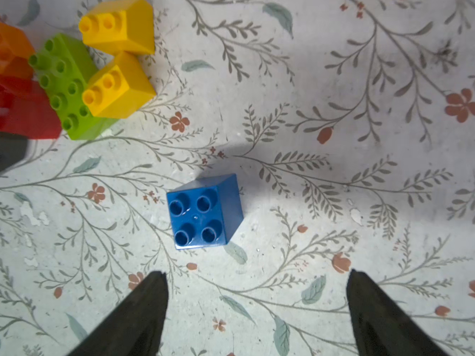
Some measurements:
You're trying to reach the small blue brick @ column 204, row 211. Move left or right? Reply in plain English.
With respect to the fingers, the small blue brick @ column 204, row 211 is located on the left.
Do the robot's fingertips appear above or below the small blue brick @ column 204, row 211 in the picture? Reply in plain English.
The robot's fingertips appear below the small blue brick @ column 204, row 211 in the picture.
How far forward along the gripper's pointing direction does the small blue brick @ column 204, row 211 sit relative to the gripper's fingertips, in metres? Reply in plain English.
The gripper's remaining advance to be level with the small blue brick @ column 204, row 211 is 0.041 metres.
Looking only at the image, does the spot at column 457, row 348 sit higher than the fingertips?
No.
